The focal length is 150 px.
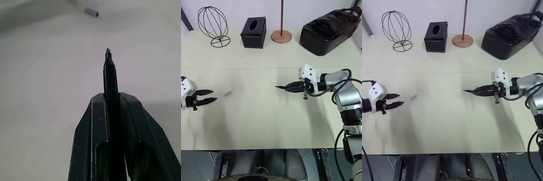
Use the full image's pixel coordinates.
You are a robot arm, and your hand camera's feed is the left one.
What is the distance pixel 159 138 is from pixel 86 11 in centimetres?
31.6

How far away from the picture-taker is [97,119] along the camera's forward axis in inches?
2.57

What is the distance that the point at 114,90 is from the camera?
0.295 ft

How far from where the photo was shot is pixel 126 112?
70mm

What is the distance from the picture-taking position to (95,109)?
7.1 cm

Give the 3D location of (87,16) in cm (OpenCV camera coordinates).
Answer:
(-0.6, -15.4, 30.7)

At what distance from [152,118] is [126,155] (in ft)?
0.067

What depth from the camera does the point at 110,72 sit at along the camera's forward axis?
9.5 centimetres

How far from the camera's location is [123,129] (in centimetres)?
7.4

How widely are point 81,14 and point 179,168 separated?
1.064 feet

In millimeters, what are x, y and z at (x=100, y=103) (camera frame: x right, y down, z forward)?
(5, 7, 75)

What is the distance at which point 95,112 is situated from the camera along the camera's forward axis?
0.228 feet

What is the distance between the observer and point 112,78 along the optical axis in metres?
0.093

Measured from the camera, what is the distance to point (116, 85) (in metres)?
0.092

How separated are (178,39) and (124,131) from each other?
10.06 inches

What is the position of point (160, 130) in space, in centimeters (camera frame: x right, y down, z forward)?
(2.9, 1.7, 6.3)
